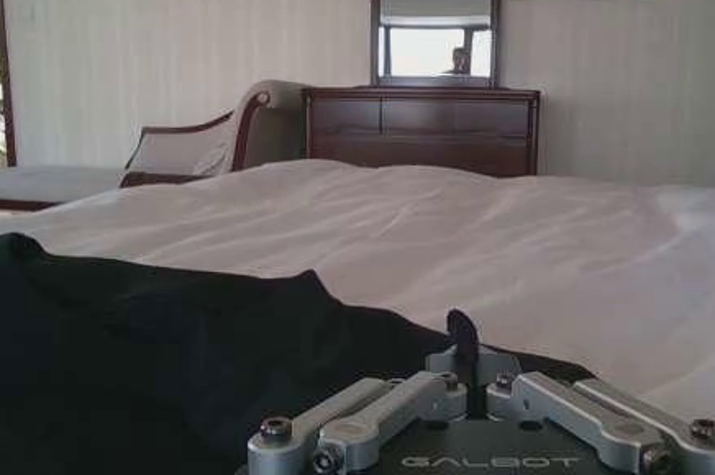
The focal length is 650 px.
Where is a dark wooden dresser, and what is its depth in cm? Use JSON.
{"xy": [474, 130], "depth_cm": 305.9}
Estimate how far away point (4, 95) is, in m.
4.020
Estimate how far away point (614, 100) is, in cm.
341.0
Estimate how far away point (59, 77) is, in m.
3.926
